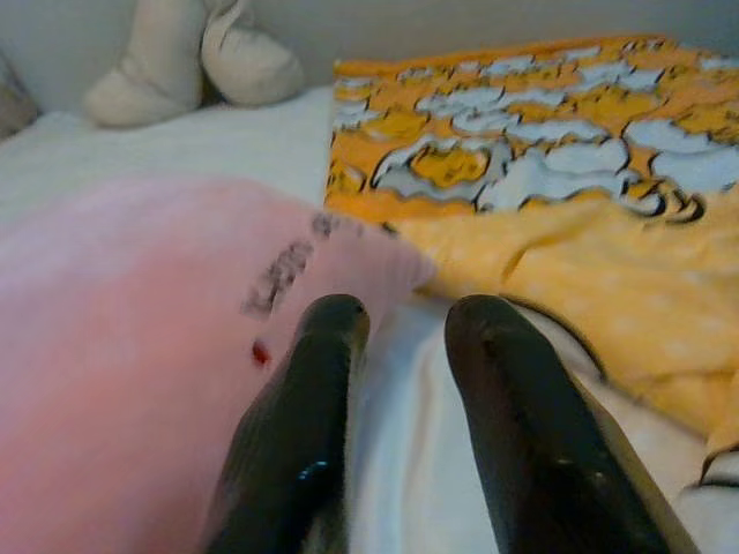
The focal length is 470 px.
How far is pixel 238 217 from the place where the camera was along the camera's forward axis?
232 mm

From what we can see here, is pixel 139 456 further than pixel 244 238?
No

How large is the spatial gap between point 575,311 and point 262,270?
0.592 ft

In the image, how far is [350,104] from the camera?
85.8 cm

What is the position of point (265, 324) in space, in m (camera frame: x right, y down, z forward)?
(-0.040, 0.020, 0.187)

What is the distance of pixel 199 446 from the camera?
137 mm

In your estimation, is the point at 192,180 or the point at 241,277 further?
the point at 192,180

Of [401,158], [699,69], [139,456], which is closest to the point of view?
[139,456]

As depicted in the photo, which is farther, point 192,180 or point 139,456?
point 192,180

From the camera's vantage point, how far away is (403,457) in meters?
0.249

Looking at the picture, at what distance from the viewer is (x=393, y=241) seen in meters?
0.289

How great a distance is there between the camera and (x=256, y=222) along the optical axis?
0.233m

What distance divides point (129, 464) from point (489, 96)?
2.614ft

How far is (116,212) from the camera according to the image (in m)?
0.229

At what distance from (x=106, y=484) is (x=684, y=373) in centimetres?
25.0

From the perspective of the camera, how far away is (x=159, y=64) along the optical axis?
949 mm

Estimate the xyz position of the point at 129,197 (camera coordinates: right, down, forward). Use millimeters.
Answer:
(-122, -40, 242)

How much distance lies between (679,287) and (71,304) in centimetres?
30.3

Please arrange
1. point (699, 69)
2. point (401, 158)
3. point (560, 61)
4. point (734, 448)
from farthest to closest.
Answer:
point (560, 61), point (699, 69), point (401, 158), point (734, 448)

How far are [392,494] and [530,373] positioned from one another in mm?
188

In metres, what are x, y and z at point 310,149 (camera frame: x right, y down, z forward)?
(-0.085, -0.191, 0.716)

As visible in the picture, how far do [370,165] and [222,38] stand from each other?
56.6 centimetres

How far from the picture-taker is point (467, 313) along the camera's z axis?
0.096m
